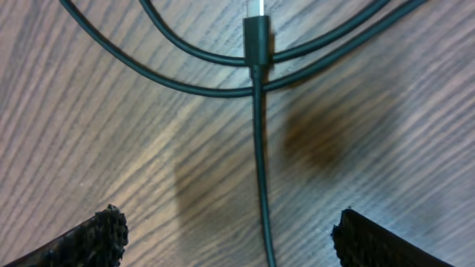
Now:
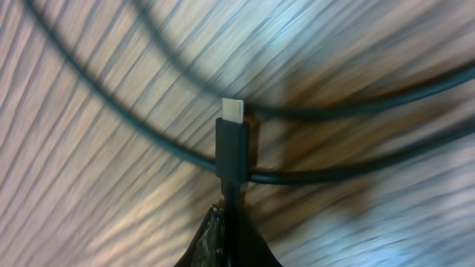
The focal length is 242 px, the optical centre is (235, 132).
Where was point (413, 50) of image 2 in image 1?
[320, 15]
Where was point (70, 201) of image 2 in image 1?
[90, 157]
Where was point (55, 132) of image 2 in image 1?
[79, 101]
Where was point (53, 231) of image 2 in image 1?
[75, 185]
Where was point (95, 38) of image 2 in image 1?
[112, 27]
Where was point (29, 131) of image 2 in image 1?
[58, 103]
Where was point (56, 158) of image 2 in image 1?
[80, 122]
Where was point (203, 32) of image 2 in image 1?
[188, 16]
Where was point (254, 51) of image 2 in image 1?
[223, 25]
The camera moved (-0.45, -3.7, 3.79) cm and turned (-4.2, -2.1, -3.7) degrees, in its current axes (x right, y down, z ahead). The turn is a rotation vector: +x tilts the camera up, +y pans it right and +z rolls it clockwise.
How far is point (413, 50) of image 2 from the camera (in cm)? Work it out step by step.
Same point in image 1: (320, 15)
Lens distortion: small
Without the rotation = (320, 15) rotated by (4.2, 2.1, 3.7) degrees = (342, -3)
Disparity in x = 342 - 413 = -71 px
Pixels from centre = 342 - 235 = 107 px
Depth = (focal length * move right - pixels from centre * move ahead) / disparity = (242 * (-0.45) - 107 * 3.79) / (-71) = (-108.9 - 405.53) / (-71) = -514.43 / (-71) = 7.2 cm
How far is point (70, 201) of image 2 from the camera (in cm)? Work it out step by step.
Same point in image 1: (90, 157)
Lens distortion: small
Without the rotation = (90, 157) rotated by (4.2, 2.1, 3.7) degrees = (102, 130)
Disparity in y = 130 - 201 = -71 px
Pixels from centre = 130 - 132 = -2 px
Depth = (focal length * move down - pixels from centre * move ahead) / disparity = (242 * (-3.7) - (-2) * 3.79) / (-71) = (-895.4 - (-7.58)) / (-71) = -887.82 / (-71) = 12.5 cm
